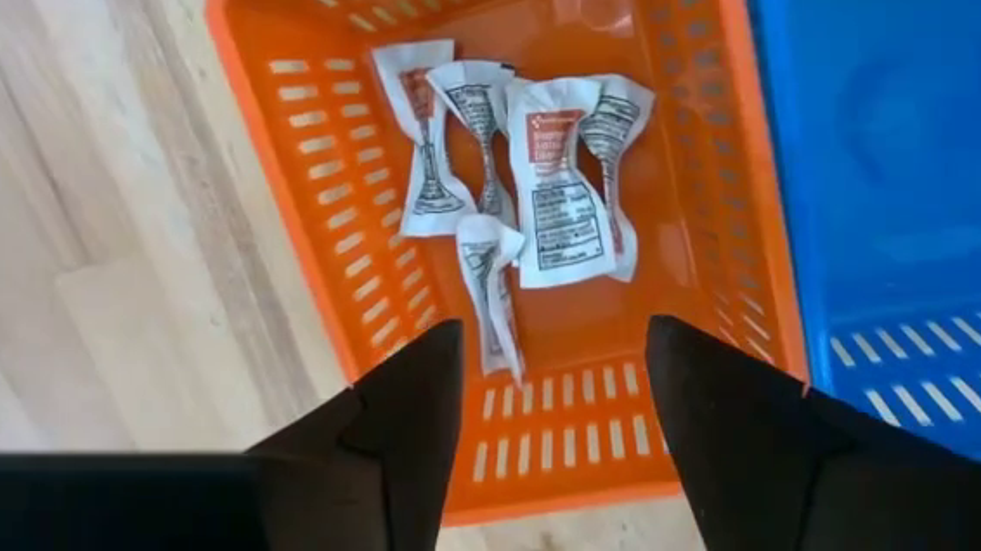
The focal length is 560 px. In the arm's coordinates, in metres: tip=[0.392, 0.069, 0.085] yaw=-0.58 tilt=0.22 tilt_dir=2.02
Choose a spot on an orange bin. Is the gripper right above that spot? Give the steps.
Orange bin: at (318, 239)
Spot straight below the gripper: (574, 253)
Error right in the picture ~ -0.061 m
Error up in the picture ~ 0.010 m
Picture right, in the arm's axes = (cos(yaw), sin(yaw)) = (cos(-0.58), sin(-0.58)) = (0.836, -0.548)
Picture up, in the arm's axes = (-sin(yaw), cos(yaw)) = (0.548, 0.836)
Move = error right * picture right + error up * picture up = -0.061 * (0.836, -0.548) + 0.010 * (0.548, 0.836) = (-0.046, 0.042) m
Target = tip + move = (0.392, 0.069) + (-0.046, 0.042) = (0.346, 0.111) m
Distance to move = sqrt((-0.046)**2 + 0.042**2) = 0.062 m
Lined up (within 0.02 m)? 0.062 >= 0.02, so no
